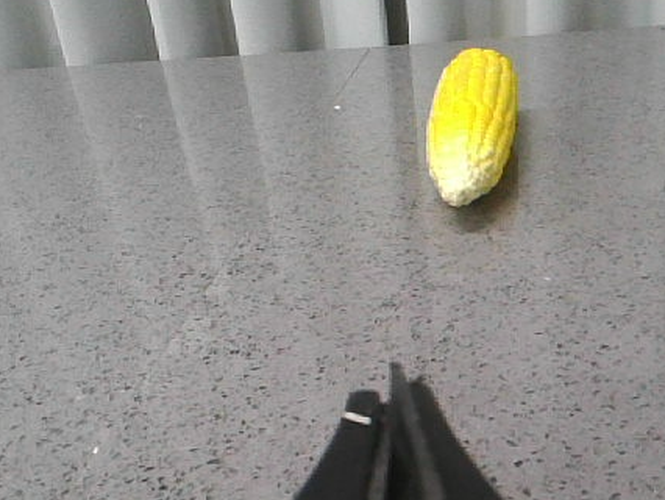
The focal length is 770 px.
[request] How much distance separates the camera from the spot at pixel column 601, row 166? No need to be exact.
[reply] about 42 cm
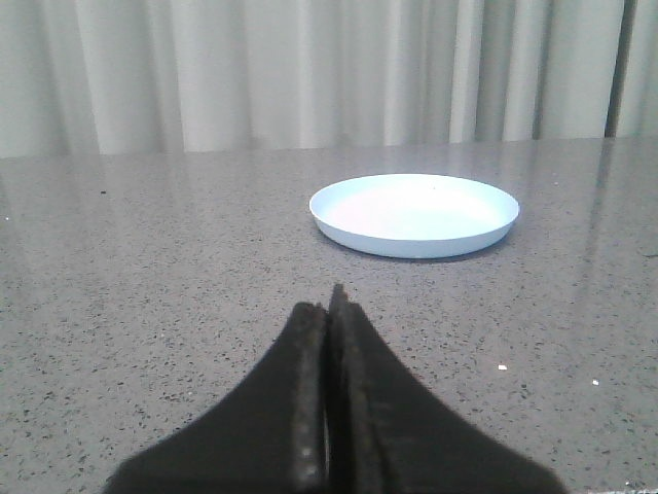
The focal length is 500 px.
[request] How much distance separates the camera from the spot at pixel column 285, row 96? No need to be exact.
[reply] about 77 cm
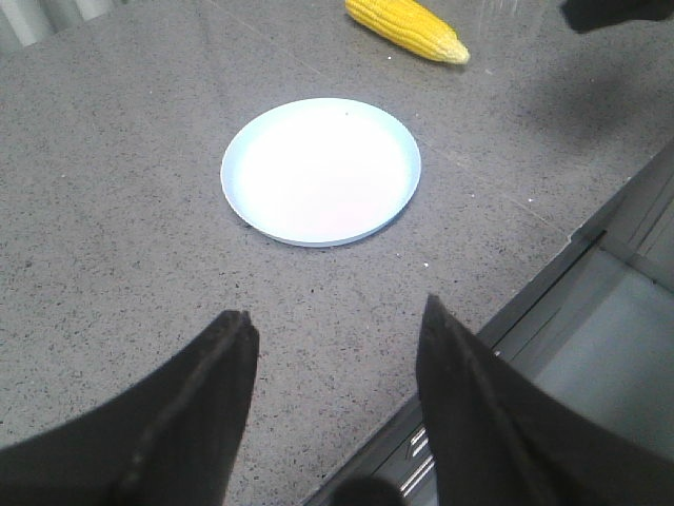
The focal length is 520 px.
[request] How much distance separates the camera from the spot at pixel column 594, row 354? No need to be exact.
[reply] about 124 cm
